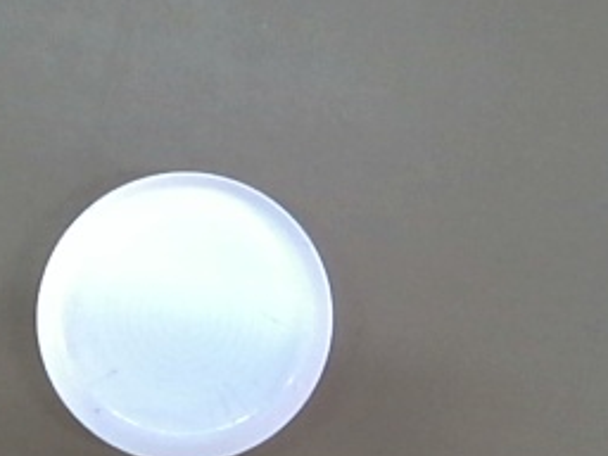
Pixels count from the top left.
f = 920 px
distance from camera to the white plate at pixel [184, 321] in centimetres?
roughly 58.1 cm

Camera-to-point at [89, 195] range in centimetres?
roughly 57.0 cm

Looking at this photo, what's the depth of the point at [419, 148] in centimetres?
roughly 59.9 cm

